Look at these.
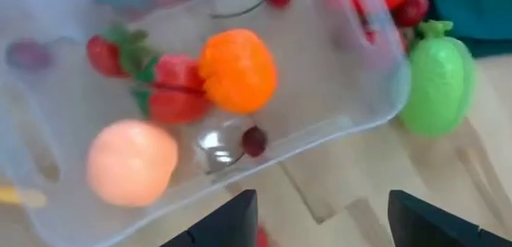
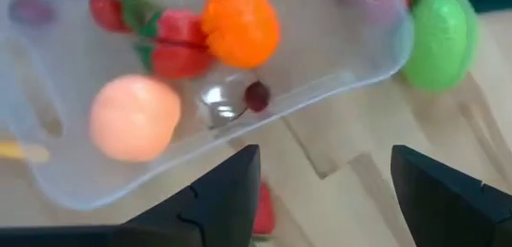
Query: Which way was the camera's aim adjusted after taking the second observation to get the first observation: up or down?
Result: Up
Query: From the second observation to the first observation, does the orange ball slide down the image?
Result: Yes
